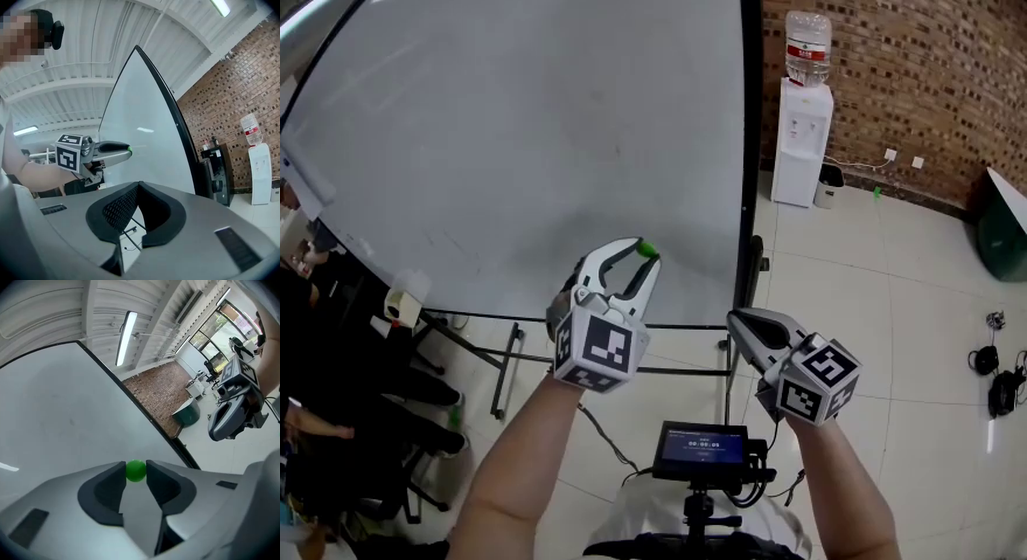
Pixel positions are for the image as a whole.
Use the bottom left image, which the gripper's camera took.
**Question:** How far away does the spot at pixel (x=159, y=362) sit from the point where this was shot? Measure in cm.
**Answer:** Roughly 379.9 cm

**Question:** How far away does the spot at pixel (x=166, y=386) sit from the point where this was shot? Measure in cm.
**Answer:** Roughly 349.8 cm

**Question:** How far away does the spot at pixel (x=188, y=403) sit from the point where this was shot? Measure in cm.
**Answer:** Roughly 284.7 cm

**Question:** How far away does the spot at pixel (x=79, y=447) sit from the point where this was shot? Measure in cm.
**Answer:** Roughly 15.8 cm

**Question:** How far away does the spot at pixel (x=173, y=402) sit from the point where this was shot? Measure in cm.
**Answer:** Roughly 334.9 cm

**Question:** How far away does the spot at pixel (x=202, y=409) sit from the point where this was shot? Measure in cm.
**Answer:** Roughly 285.6 cm

